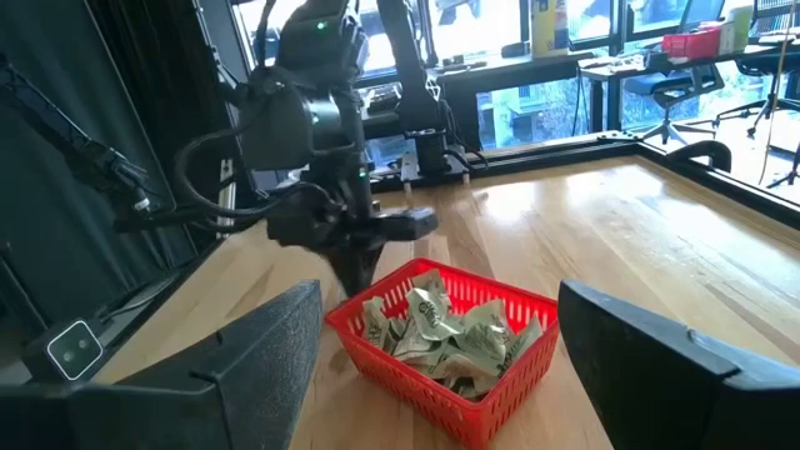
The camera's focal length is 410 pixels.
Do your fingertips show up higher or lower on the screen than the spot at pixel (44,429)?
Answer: In the camera image, the fingertips appear higher than the spot at pixel (44,429).
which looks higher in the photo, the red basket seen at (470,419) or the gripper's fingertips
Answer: The gripper's fingertips are higher in the photo.
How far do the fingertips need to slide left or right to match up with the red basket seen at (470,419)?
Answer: To line the gripper up with the red basket seen at (470,419), it needs to move 1.0 in to the right.
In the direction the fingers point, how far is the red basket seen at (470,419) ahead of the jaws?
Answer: In the pointing direction, the distance still to close between the jaws and the red basket seen at (470,419) is 3.3 in.
